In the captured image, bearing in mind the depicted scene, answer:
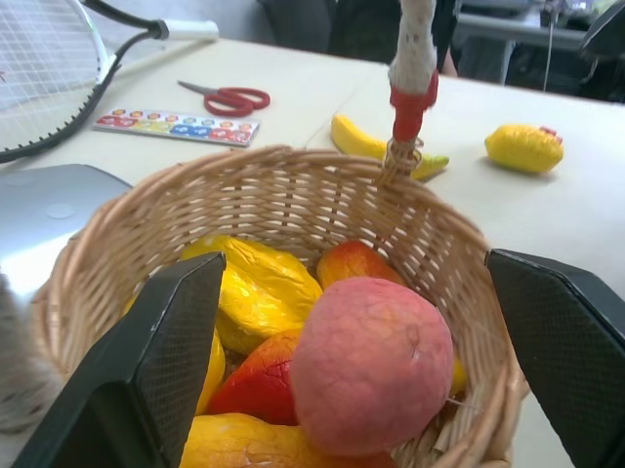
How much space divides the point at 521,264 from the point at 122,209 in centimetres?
18.1

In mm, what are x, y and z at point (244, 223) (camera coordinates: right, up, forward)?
(-45, 7, 265)

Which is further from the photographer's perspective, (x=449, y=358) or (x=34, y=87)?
(x=34, y=87)

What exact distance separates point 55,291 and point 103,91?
483mm

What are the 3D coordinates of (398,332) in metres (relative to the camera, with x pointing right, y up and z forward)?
(0.031, -0.035, 0.134)

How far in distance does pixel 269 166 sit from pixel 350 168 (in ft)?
0.167

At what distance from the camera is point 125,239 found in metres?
0.199

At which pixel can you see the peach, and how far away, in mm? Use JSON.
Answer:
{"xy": [372, 375], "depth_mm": 125}

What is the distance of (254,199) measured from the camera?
0.844 ft

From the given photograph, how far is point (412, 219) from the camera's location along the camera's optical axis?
9.27 inches

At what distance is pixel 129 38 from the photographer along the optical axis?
59.5cm

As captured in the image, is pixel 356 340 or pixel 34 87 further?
pixel 34 87

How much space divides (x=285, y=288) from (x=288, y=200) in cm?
6.2

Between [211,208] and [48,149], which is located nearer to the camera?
[211,208]

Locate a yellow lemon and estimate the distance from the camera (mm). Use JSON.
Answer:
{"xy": [525, 148], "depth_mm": 428}

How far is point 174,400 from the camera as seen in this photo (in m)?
0.066

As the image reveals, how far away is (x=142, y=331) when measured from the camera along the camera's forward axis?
0.062 meters

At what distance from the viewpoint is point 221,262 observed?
0.321 ft

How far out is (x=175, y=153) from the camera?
0.452m
